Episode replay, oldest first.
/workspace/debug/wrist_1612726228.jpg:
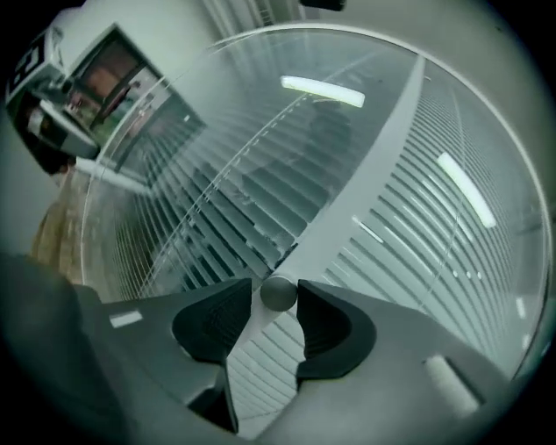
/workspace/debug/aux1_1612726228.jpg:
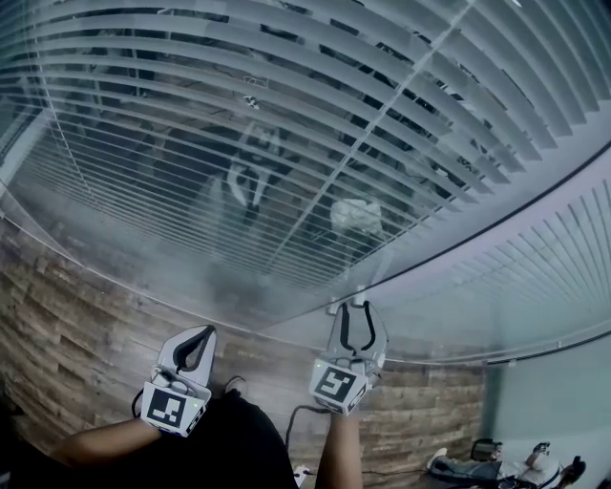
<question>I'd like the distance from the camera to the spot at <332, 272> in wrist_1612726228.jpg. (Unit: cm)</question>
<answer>12.8 centimetres</answer>
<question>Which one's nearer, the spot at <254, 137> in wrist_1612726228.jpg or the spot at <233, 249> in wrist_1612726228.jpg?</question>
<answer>the spot at <233, 249> in wrist_1612726228.jpg</answer>
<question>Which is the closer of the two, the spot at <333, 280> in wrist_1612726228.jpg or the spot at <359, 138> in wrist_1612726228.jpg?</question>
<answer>the spot at <333, 280> in wrist_1612726228.jpg</answer>
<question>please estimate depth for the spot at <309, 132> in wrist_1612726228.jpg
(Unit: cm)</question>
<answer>17.6 centimetres</answer>
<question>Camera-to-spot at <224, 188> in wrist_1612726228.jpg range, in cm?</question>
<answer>18.6 centimetres</answer>
